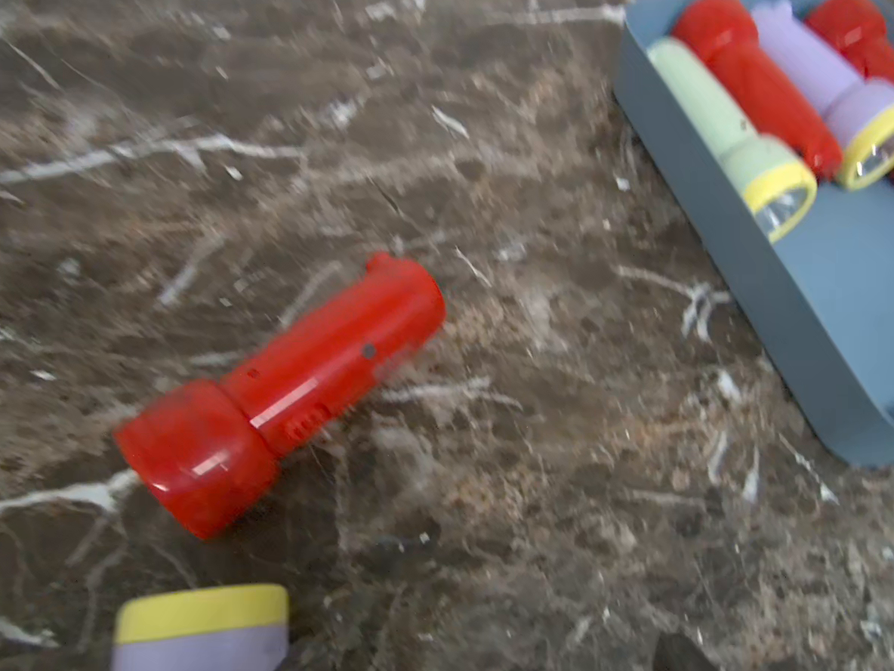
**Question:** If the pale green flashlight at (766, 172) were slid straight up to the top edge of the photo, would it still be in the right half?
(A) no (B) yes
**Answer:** (B)

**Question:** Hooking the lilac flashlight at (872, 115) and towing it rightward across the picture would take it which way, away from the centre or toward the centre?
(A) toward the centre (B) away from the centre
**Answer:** (B)

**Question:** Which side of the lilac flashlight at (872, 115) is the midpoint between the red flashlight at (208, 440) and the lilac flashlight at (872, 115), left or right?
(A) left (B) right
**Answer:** (A)

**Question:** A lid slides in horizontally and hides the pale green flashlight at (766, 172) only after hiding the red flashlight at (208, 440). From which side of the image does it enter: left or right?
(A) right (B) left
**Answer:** (B)

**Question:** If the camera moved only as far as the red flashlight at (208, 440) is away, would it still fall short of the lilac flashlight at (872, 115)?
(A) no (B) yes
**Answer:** (B)

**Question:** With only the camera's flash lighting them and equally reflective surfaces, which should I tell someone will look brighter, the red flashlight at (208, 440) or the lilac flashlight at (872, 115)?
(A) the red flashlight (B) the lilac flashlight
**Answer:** (A)

